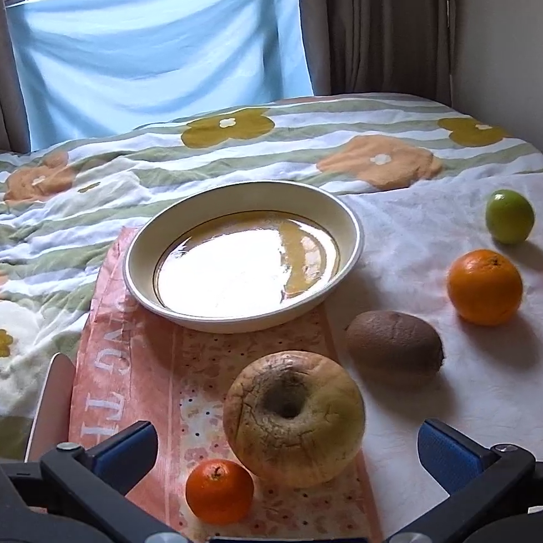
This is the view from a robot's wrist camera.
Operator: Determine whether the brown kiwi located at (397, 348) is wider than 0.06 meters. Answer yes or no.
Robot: No
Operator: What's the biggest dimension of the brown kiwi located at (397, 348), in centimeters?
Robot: 6.5 centimeters
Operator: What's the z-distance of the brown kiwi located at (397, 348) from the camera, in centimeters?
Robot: 24.6 centimeters
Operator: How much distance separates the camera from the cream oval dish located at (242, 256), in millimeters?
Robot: 363 millimeters
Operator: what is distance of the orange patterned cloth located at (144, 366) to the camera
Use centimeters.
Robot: 29.1 centimeters
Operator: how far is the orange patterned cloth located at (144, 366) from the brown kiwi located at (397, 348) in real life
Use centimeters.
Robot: 17.8 centimeters
